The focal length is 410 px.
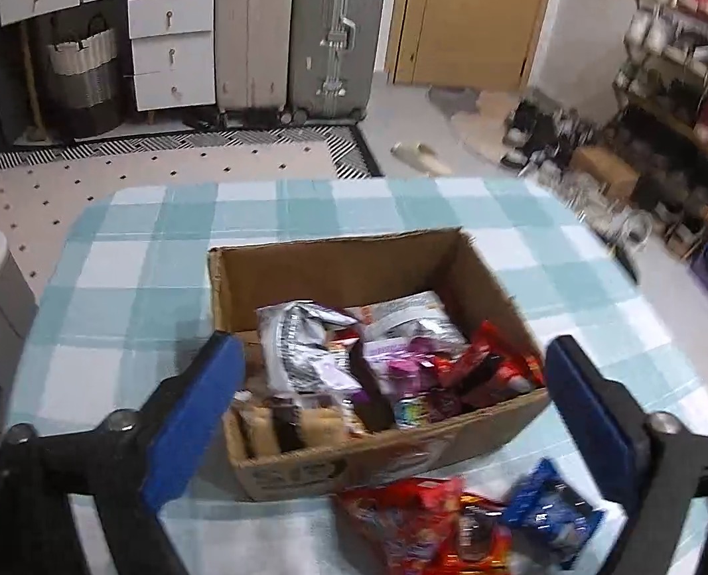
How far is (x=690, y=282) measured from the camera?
3.748 feet

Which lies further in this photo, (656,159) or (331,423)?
(656,159)

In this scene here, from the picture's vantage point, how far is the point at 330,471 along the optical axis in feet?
0.699

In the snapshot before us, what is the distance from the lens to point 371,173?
1.360m

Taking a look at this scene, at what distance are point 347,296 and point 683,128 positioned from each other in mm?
1527

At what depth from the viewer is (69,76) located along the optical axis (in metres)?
1.170

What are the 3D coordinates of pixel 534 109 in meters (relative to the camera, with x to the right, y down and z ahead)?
(0.912, -0.890, 1.795)

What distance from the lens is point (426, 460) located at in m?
0.244

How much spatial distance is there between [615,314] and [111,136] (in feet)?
5.840

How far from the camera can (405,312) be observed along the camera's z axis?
0.311 m

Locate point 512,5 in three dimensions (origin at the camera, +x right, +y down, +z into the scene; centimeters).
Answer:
(89.2, -159.8, 181.6)

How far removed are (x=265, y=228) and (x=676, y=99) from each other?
162.8 cm

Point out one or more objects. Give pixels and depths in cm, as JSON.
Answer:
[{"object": "blue packet", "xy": [551, 521], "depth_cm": 22.2}, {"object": "shoe rack", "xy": [697, 73], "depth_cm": 90.5}, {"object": "teal-and-white checked tablecloth", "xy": [140, 272], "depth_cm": 39.1}]

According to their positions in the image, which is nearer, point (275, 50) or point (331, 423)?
point (331, 423)

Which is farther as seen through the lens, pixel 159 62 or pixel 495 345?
pixel 159 62

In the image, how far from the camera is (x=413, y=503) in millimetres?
200

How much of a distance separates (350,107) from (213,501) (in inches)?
63.17

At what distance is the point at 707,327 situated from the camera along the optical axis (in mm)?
998
